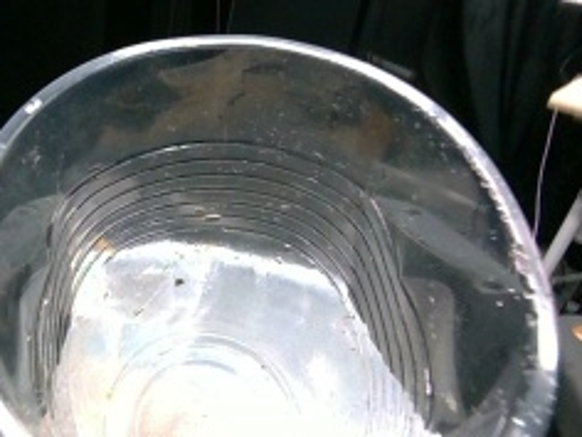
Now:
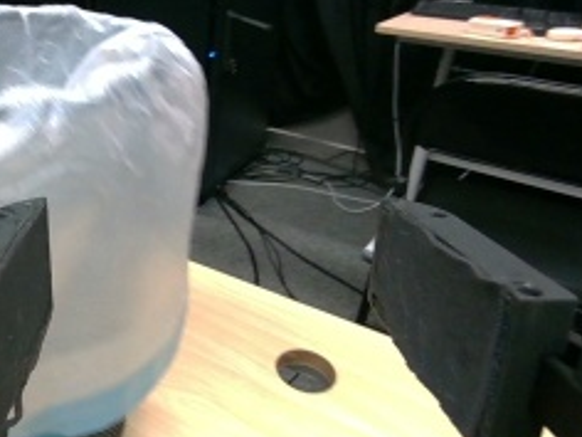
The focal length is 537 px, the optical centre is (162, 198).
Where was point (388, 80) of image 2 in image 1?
[535, 139]
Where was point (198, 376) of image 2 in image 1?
out of view
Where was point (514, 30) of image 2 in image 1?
out of view
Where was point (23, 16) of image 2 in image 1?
[259, 274]
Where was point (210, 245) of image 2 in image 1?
hidden
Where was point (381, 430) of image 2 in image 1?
out of view
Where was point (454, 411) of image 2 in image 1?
on the gripper
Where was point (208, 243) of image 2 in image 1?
hidden
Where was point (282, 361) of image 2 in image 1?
out of view
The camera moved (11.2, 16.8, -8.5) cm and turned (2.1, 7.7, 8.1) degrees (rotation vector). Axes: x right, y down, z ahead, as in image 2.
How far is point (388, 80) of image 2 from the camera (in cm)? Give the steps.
In image 1: (535, 139)
Lens distortion: small
Corrected for the turn = (535, 139) rotated by (-2.1, -7.7, -8.1) degrees = (426, 120)
Disparity in y = 120 - 80 = 40 px
Pixels from centre = 120 - 198 = -78 px
Depth = (focal length · move down - pixels from centre · move ahead) / disparity = (537 · 16.8 - (-78) · (-8.5)) / 40 = (9021.6 - 663) / 40 = 8358.6 / 40 = 209.0 cm
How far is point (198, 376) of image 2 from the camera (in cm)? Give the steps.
In image 1: out of view, so can't triangulate
Estimated depth ≈ 44.3 cm
